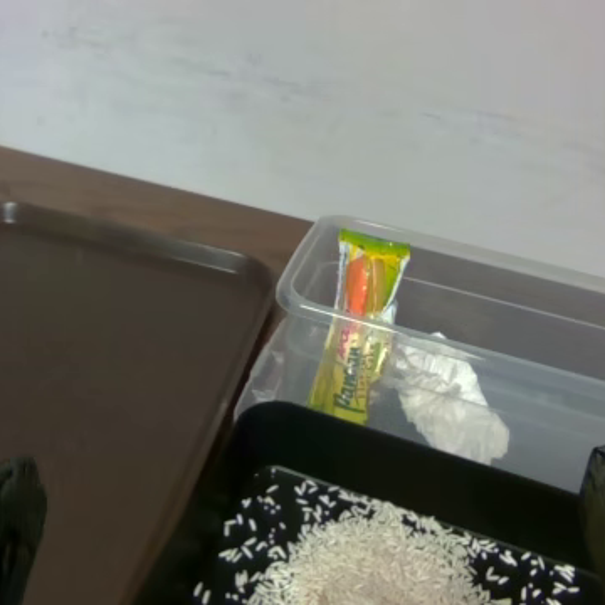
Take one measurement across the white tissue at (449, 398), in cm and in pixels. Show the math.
Actual span ~ 4.6 cm
Edges: (411, 421), (478, 382)
Span in the image = sqrt((478 - 411)**2 + (421 - 382)**2) = 78 px
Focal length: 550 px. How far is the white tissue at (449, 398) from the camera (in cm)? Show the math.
Depth = focal length * actual span / span in the image = 550 * 4.6 / 78 = 32.4 cm
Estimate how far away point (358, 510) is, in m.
0.289
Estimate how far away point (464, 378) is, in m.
0.316
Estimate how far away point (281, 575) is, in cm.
25.0
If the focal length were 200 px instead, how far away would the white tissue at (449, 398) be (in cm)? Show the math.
Depth = focal length * actual span / span in the image = 200 * 4.6 / 78 = 11.8 cm
